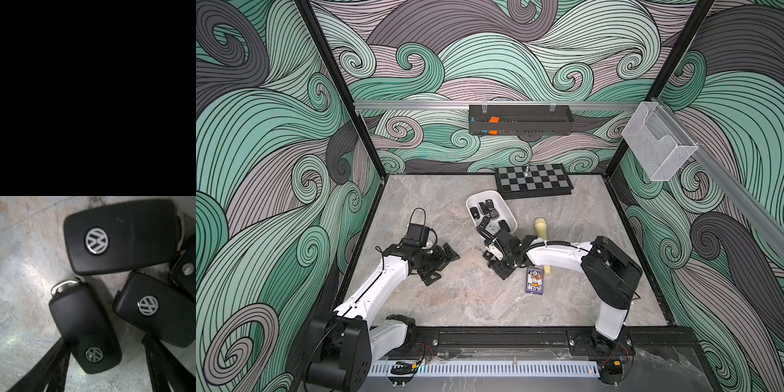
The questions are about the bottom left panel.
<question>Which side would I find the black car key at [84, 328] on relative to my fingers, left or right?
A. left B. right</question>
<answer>A.</answer>
